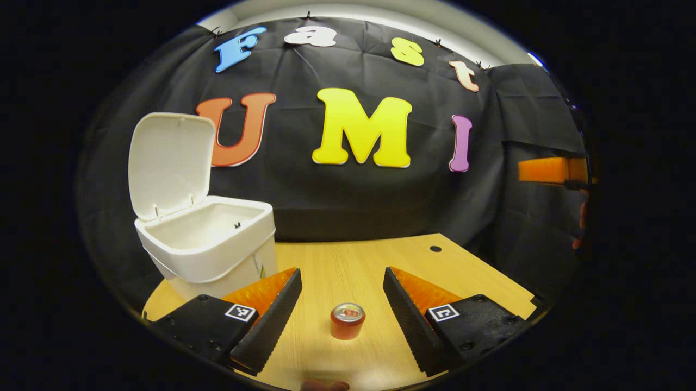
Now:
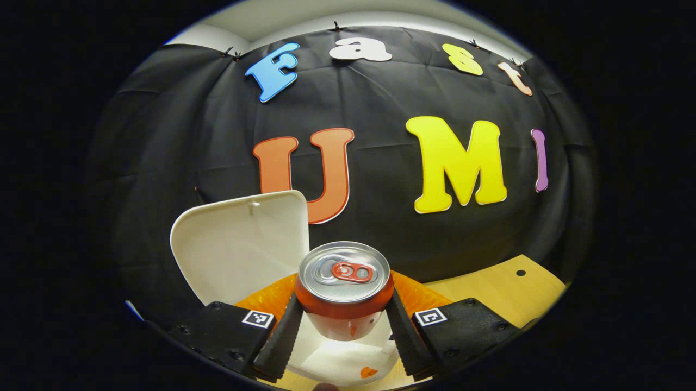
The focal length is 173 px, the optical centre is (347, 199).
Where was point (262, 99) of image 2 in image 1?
[217, 69]
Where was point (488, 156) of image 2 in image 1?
[392, 125]
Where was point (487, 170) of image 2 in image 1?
[388, 137]
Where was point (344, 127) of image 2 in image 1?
[270, 92]
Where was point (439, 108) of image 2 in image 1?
[354, 84]
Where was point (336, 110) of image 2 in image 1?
[269, 80]
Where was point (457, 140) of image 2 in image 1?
[362, 109]
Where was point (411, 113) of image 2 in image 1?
[326, 86]
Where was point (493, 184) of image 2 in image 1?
[394, 151]
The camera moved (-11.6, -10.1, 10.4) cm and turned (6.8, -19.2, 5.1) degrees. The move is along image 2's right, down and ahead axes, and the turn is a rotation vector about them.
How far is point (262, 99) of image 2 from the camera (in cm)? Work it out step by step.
In image 1: (217, 69)
Lens distortion: too large to triangulate
Depth ≈ 44.5 cm
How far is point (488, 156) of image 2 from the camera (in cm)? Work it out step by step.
In image 1: (392, 125)
Lens distortion: too large to triangulate
Depth ≈ 37.8 cm
